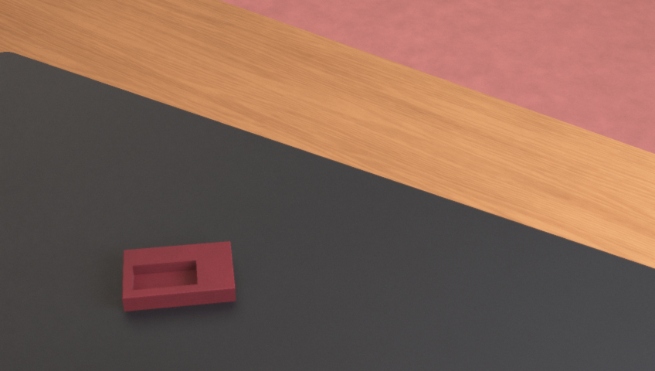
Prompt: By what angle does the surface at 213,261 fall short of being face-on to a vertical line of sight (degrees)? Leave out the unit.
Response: 0

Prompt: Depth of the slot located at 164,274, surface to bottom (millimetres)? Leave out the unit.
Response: 9

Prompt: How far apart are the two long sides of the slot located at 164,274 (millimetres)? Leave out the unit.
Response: 22

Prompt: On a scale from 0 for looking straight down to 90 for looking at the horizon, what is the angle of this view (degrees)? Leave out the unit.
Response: 49

